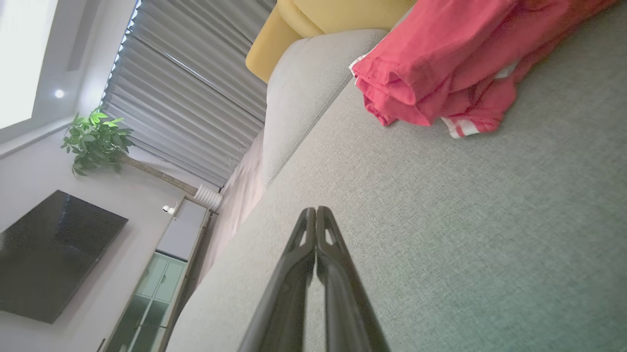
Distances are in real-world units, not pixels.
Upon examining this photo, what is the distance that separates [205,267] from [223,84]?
99.83 inches

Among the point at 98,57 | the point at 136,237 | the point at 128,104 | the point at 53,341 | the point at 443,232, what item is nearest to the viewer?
the point at 443,232

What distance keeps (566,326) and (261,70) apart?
3028mm

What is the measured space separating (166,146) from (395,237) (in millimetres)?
4353

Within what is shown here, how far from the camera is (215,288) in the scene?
45.6 cm

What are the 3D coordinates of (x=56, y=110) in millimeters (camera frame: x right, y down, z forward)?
(-3254, -1077, 2886)

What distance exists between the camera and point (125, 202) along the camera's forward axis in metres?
2.801

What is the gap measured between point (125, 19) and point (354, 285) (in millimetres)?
4220

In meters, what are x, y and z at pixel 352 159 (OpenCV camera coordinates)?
(0.044, -0.042, 0.279)

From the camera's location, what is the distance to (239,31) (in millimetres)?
3126

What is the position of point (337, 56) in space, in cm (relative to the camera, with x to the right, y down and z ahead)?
(6.5, -38.3, 65.9)

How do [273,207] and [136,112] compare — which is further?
[136,112]

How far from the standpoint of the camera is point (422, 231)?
176mm

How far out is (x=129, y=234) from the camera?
255.7 cm

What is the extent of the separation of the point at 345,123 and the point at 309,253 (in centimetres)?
29.4

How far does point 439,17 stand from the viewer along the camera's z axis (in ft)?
0.541

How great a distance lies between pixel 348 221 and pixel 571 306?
16.0 cm

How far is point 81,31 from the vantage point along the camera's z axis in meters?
2.580

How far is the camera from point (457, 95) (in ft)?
0.567

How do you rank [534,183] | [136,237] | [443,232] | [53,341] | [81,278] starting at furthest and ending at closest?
[136,237] > [81,278] > [53,341] > [443,232] > [534,183]

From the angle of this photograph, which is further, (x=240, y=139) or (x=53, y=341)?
(x=240, y=139)

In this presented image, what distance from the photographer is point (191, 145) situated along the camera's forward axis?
3810 mm

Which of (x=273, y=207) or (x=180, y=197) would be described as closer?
(x=273, y=207)
